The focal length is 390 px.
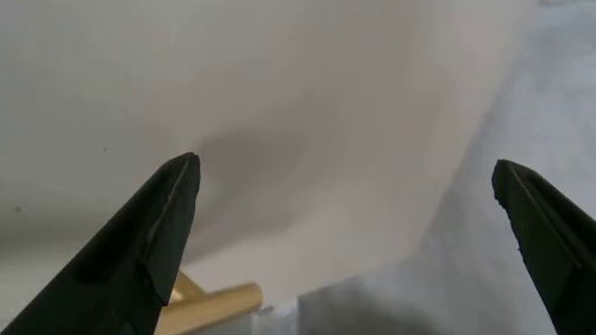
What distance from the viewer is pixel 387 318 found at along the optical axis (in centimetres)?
67.6

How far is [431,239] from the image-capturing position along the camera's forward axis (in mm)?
659

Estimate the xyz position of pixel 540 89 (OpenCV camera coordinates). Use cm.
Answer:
(39.6, -12.7, 61.1)

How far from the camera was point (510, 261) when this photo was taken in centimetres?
59.3

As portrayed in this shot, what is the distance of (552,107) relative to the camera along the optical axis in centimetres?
59.8

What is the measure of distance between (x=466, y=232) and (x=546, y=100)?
249 mm

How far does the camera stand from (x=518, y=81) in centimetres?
63.0

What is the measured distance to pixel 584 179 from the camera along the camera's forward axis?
561 mm

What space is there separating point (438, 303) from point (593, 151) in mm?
339

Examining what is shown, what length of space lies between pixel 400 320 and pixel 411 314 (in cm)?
2.3

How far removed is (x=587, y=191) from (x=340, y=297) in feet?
1.463

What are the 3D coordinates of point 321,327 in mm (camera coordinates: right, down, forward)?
(47, 308, 736)

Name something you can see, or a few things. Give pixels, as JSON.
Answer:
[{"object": "gold handle", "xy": [209, 310]}]

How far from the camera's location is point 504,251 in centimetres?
59.9

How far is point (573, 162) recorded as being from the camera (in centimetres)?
57.1
